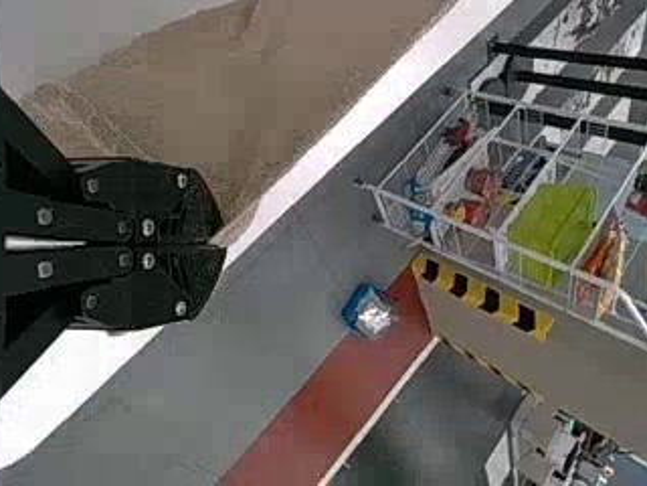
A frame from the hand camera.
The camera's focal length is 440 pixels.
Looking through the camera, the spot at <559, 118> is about 1977 millimeters away.
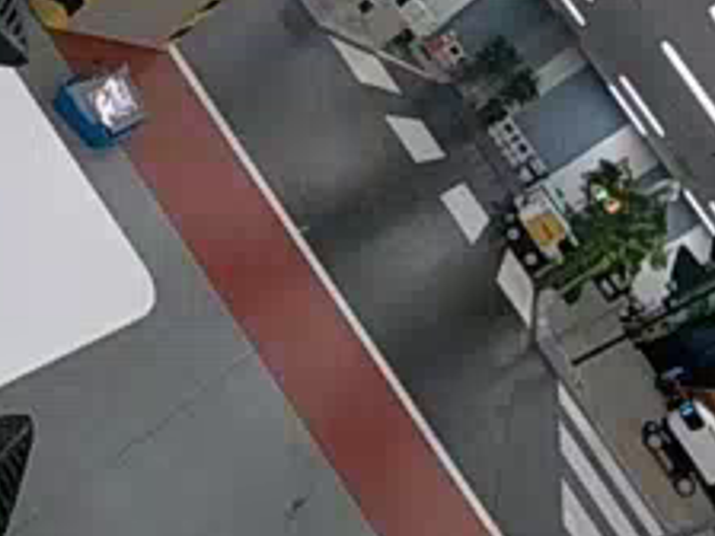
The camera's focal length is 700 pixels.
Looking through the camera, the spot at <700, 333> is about 10363 millimeters away.
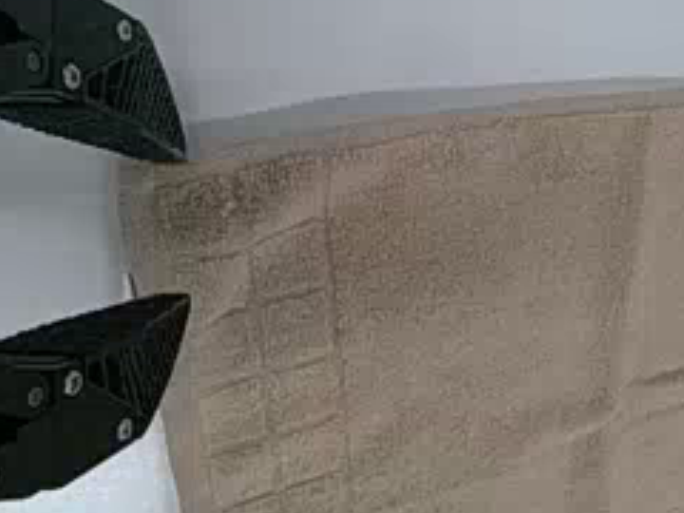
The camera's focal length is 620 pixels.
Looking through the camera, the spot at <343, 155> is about 236 millimeters away.
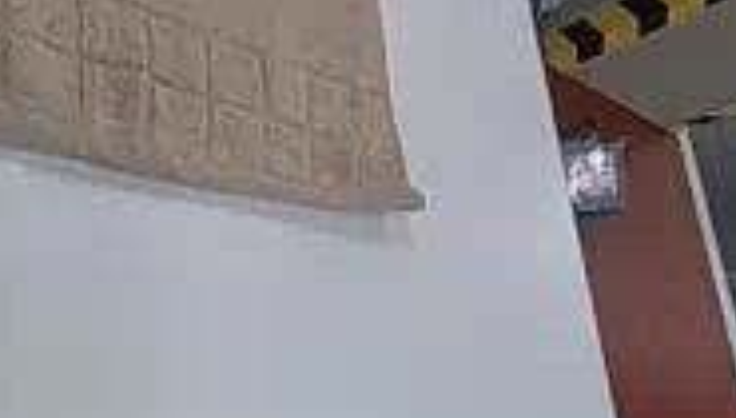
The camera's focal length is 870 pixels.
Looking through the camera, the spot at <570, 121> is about 2530 millimeters away.
